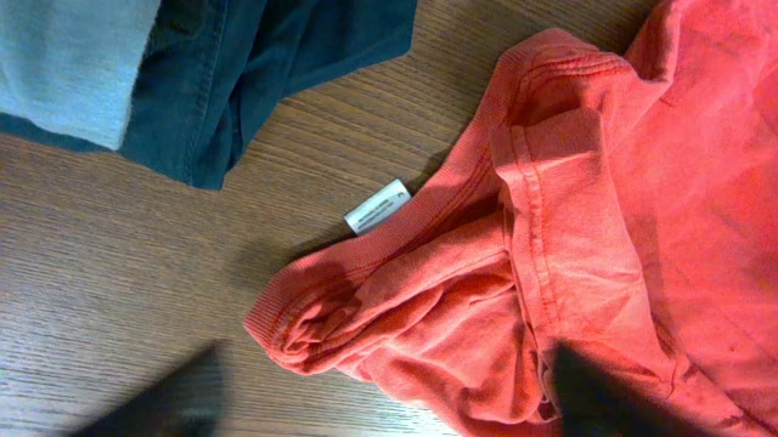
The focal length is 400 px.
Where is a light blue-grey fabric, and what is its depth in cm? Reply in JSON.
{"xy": [71, 40], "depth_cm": 9.8}
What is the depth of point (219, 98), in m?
0.14
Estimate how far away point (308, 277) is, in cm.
19.3
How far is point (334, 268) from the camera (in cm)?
19.5
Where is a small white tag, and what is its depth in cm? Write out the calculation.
Pixel: (379, 206)
Endpoints: (352, 227), (405, 188)
Size in the image = √((405 − 352)² + (227 − 188)²) = 66 px
Actual size ≈ 3.3 cm
Depth = focal length × actual size ÷ size in the image = 400 × 3.3 ÷ 66 = 20.0 cm
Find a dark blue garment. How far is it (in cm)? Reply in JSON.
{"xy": [238, 52], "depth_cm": 13.9}
